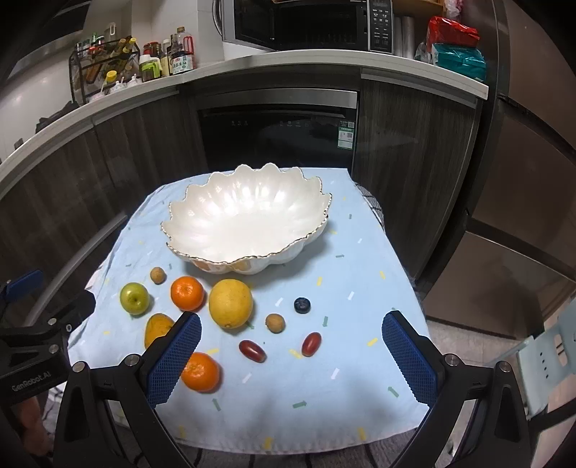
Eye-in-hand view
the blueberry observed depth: 27.0 cm
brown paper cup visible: No
